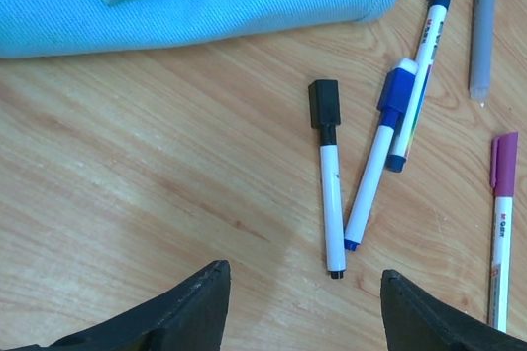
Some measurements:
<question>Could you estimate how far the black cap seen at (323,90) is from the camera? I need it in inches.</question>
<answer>7.8 inches</answer>
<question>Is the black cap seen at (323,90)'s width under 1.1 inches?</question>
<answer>yes</answer>
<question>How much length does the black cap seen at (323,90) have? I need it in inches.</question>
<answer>1.3 inches</answer>
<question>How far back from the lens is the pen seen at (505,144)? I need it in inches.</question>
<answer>9.6 inches</answer>
